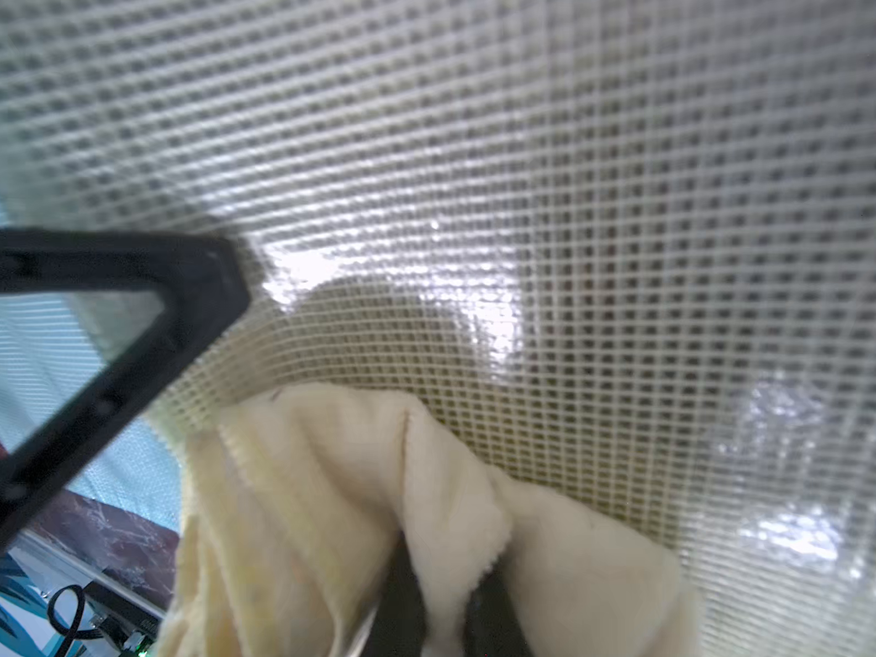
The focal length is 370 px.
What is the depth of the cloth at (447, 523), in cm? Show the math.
Actual size: about 10.1 cm
Edge pixels: (182, 523), (621, 523)
Apparent size = 621 - 182 = 439 px
Distance from the camera = focal length * actual size / apparent size = 370 * 10.1 / 439 = 8.5 cm
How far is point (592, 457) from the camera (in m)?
0.082
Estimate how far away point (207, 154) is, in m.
0.068
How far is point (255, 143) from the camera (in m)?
0.066
